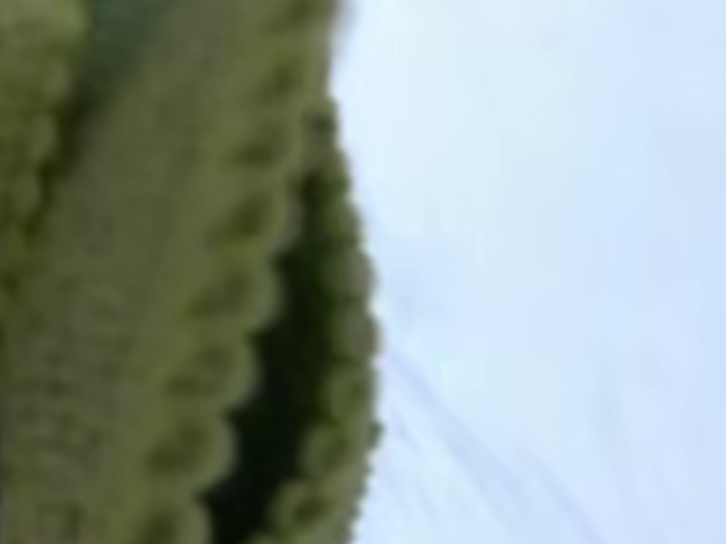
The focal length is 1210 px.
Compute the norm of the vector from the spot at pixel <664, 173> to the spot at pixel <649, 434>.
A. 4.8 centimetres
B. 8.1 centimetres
B. 8.1 centimetres
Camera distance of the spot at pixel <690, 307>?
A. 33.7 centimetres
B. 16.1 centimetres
A. 33.7 centimetres
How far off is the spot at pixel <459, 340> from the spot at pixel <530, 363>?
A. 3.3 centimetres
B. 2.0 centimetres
B. 2.0 centimetres
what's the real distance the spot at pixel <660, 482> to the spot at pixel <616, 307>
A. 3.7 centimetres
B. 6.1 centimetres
B. 6.1 centimetres
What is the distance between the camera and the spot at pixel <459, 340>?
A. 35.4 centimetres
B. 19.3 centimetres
A. 35.4 centimetres
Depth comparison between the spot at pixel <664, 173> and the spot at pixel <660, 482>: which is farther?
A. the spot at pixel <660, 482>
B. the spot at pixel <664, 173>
A. the spot at pixel <660, 482>
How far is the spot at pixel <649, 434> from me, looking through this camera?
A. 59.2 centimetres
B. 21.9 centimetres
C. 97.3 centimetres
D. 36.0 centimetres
D. 36.0 centimetres
